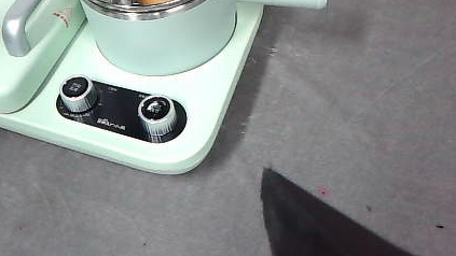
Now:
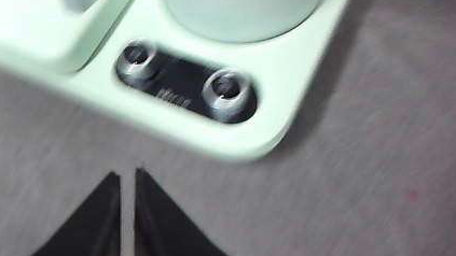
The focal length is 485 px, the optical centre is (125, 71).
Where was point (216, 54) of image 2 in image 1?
[145, 84]
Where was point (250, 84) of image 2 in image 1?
[177, 106]
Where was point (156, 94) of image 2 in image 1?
[95, 123]
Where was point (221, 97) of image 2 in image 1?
[152, 119]
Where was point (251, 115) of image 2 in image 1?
[181, 132]
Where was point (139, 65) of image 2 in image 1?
[77, 98]
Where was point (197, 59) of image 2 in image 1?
[129, 89]
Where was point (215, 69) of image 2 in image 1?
[145, 96]
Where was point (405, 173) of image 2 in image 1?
[314, 175]
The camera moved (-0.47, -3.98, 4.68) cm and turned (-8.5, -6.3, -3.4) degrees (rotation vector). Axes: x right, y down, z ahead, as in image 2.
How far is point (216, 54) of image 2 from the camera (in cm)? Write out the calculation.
Same point in image 1: (145, 84)
Lens distortion: small
With the camera's turn undone = (145, 84) rotated by (8.5, 6.3, 3.4) degrees = (201, 14)
Disparity in y = 14 - 54 = -40 px
Pixels from centre = 14 - 71 = -57 px
Depth = (focal length * move down - pixels from centre * move ahead) / disparity = (485 * (-3.98) - (-57) * 4.68) / (-40) = (-1930.3 - (-266.76)) / (-40) = -1663.54 / (-40) = 41.6 cm
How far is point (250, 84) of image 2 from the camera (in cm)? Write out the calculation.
Same point in image 1: (177, 106)
Lens distortion: small
With the camera's turn undone = (177, 106) rotated by (8.5, 6.3, 3.4) degrees = (232, 39)
Disparity in y = 39 - 84 = -45 px
Pixels from centre = 39 - 71 = -32 px
Depth = (focal length * move down - pixels from centre * move ahead) / disparity = (485 * (-3.98) - (-32) * 4.68) / (-45) = (-1930.3 - (-149.76)) / (-45) = -1780.54 / (-45) = 39.6 cm
